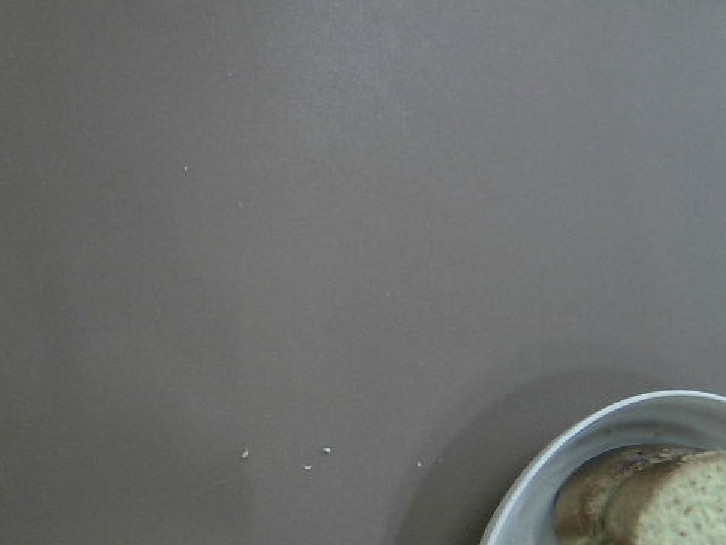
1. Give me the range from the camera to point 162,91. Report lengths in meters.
0.242m
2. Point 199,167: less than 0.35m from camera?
yep
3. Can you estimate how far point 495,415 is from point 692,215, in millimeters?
142mm
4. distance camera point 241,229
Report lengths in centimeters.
24.2cm
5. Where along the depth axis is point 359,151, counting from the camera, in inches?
10.5in
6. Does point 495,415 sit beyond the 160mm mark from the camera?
yep
